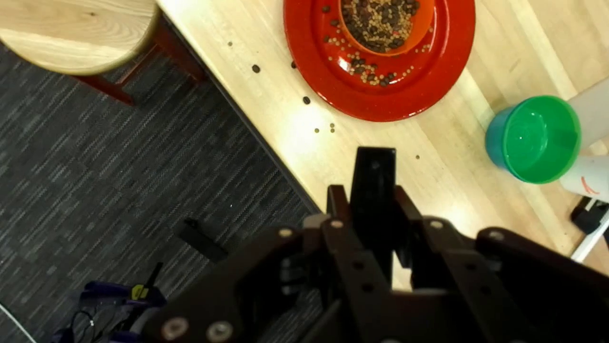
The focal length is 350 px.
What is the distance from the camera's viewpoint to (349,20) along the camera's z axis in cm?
44.3

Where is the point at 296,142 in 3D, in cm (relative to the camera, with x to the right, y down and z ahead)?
(-1.1, -3.9, 46.7)

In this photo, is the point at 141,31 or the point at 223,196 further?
the point at 223,196

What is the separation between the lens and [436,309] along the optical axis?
0.290 ft

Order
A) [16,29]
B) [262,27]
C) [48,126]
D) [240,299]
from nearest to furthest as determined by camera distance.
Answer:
[240,299]
[262,27]
[16,29]
[48,126]

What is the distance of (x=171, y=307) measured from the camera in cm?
8.5

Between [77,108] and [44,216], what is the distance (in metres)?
0.439

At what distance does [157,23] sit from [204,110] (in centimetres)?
70.6

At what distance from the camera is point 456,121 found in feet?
1.661

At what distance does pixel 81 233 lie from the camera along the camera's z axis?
1.393 metres

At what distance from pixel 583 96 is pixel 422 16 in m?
0.298

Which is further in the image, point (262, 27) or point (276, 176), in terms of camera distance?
point (276, 176)

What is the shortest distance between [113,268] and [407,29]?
1457mm

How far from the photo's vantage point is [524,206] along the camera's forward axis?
21.26 inches

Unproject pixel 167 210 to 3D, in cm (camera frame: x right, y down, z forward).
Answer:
(-56.7, 16.2, 143.8)

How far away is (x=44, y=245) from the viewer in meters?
1.376

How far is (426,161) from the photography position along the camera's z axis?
19.83 inches

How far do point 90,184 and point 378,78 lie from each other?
132.0 centimetres

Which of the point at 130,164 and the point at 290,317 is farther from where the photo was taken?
the point at 290,317

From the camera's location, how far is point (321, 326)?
0.083m

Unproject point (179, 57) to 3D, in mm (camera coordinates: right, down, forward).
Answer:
(-385, -348, 1070)

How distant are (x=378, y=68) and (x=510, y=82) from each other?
0.208 meters

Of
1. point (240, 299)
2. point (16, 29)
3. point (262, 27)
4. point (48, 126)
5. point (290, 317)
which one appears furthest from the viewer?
point (290, 317)
